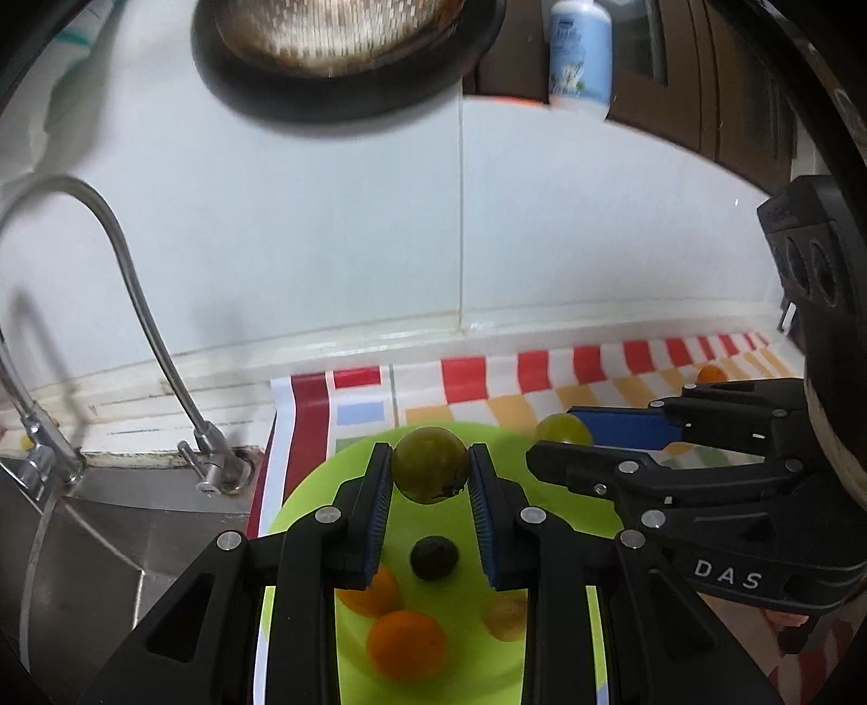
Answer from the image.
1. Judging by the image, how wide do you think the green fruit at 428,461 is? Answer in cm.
2.6
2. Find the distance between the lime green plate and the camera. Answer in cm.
15.3
